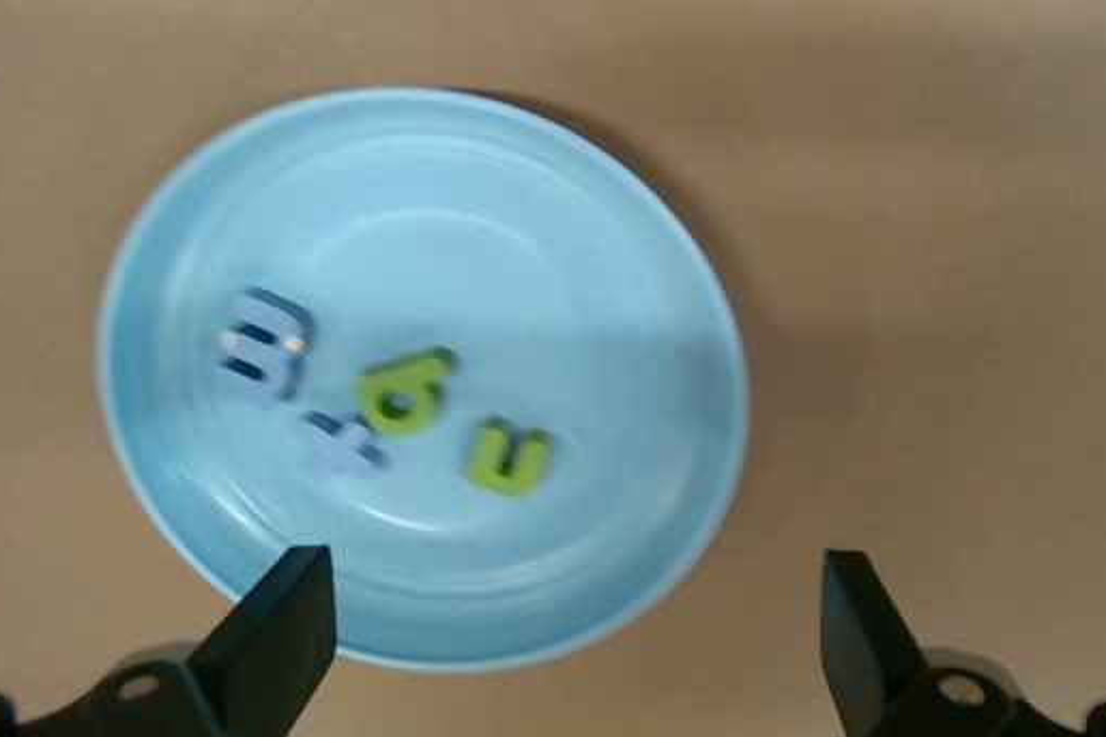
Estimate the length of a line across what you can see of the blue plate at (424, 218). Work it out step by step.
Real size ≈ 19.9 cm
Edge pixels: (131, 228), (718, 522)
Size in the image = √((718 − 131)² + (522 − 228)²) = 657 px
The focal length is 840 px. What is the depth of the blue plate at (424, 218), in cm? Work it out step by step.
Distance from the camera = focal length × real size / size in the image = 840 × 19.9 / 657 = 25.4 cm
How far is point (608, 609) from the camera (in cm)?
28.5
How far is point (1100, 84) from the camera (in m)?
0.25
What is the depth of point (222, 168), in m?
0.24
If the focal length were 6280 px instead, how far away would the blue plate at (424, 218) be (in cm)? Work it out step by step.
Distance from the camera = focal length × real size / size in the image = 6280 × 19.9 / 657 = 190.2 cm
